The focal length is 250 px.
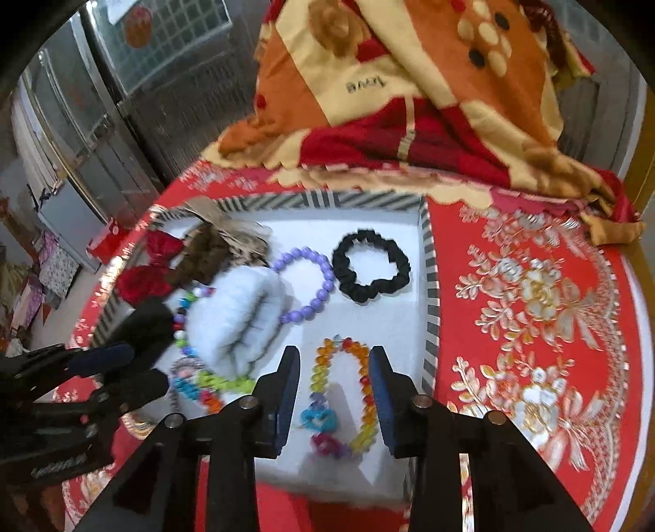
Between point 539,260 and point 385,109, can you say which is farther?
point 385,109

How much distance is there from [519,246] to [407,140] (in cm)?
18.6

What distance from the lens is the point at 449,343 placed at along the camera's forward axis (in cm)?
16.6

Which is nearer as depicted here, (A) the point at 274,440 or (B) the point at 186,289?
(A) the point at 274,440

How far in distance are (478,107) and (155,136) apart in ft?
3.663

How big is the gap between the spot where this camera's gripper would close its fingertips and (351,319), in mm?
62

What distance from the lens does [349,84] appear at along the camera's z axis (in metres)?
0.286

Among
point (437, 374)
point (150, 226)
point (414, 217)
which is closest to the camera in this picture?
point (437, 374)

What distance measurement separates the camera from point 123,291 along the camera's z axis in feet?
0.682

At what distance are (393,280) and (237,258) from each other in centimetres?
14.2

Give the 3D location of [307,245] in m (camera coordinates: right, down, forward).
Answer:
(-0.021, -0.042, 0.232)

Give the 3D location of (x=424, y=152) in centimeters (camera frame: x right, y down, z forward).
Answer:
(11.5, -16.9, 25.9)

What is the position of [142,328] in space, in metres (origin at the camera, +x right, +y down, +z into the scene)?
(-0.176, 0.036, 0.187)

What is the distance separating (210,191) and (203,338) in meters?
0.284

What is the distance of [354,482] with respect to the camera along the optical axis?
0.126m

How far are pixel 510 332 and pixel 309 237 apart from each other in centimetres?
19.8

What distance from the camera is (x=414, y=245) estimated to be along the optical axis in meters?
0.212

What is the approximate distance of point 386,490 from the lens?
11.8 centimetres

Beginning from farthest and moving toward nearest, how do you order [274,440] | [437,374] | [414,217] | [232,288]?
[414,217]
[232,288]
[437,374]
[274,440]

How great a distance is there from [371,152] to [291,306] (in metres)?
0.219

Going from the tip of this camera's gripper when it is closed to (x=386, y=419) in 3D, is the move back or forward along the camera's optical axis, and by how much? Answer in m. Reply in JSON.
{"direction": "back", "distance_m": 0.048}

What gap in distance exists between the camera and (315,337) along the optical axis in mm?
185

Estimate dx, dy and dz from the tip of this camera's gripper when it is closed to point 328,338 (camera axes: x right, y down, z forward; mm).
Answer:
(-2, -2, 49)

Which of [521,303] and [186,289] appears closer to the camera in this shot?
[521,303]

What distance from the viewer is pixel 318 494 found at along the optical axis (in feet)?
0.338

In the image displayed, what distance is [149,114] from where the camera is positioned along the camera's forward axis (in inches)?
23.83

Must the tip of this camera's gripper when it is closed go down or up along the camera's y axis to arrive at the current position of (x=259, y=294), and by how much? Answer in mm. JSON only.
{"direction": "up", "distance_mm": 34}
